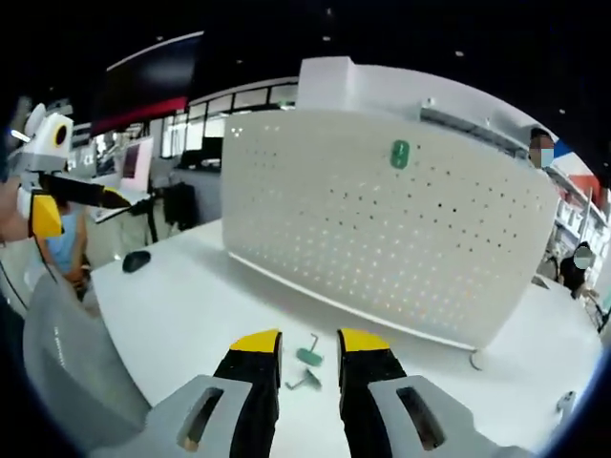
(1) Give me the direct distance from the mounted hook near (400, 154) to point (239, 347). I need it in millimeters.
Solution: I'd say 308 millimeters.
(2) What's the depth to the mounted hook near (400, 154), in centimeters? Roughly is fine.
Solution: Estimated at 27 centimeters.
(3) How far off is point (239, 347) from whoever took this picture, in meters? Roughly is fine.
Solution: About 0.08 meters.
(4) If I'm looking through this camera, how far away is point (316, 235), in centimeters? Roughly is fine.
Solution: 38 centimeters or so.
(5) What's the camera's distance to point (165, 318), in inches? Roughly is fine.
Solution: 12 inches.
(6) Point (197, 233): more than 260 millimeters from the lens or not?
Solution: Yes.
